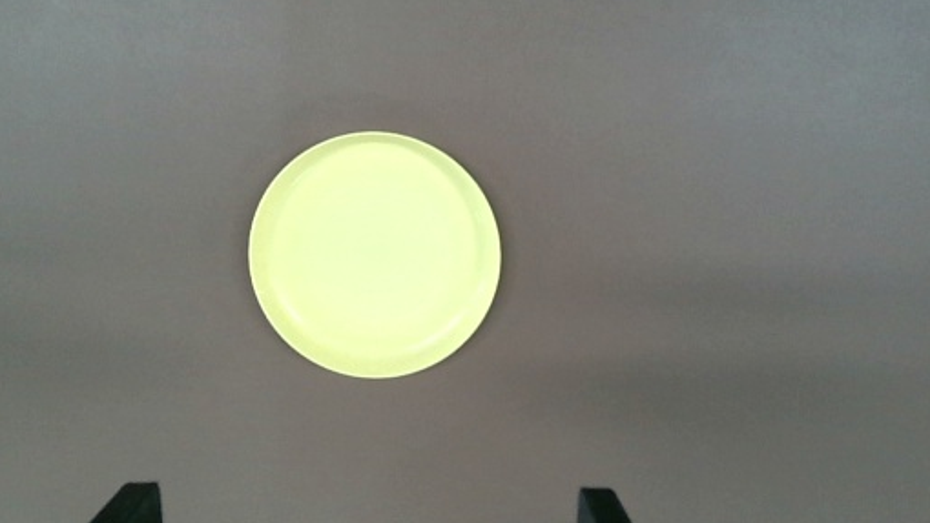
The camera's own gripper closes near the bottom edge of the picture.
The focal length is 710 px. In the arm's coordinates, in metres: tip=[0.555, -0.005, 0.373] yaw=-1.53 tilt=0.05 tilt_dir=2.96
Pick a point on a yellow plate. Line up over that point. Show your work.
Yellow plate: at (372, 235)
Where the gripper would land: (410, 247)
Offset right in the image ≈ -0.027 m
Offset up in the image ≈ 0.009 m
Image right, in the arm's axes = (cos(yaw), sin(yaw)) = (cos(-1.53), sin(-1.53)) = (0.041, -0.999)
Image up, in the arm's axes = (-sin(yaw), cos(yaw)) = (0.999, 0.041)
Move = offset right × image right + offset up × image up = -0.027 × (0.041, -0.999) + 0.009 × (0.999, 0.041) = (0.008, 0.027) m
New position = tip + move = (0.555, -0.005) + (0.008, 0.027) = (0.563, 0.022) m
Distance to move = √(0.008² + 0.027²) = 0.028 m
Lined up to begin with (within 0.02 m)? 0.028 ≥ 0.02, so no
